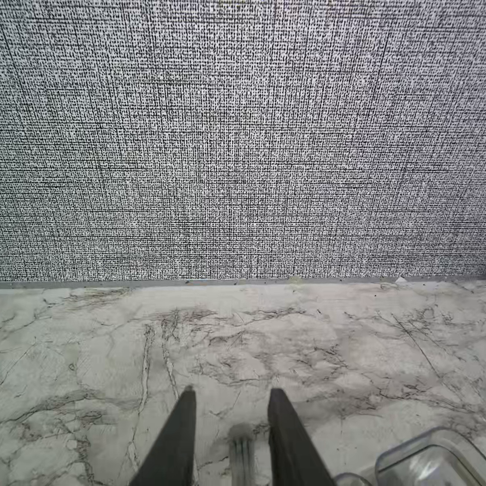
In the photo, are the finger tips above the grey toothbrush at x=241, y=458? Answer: yes
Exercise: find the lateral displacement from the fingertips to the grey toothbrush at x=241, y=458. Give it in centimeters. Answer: 1.3 cm to the right
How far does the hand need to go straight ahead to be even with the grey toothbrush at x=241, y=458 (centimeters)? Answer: around 8.6 cm
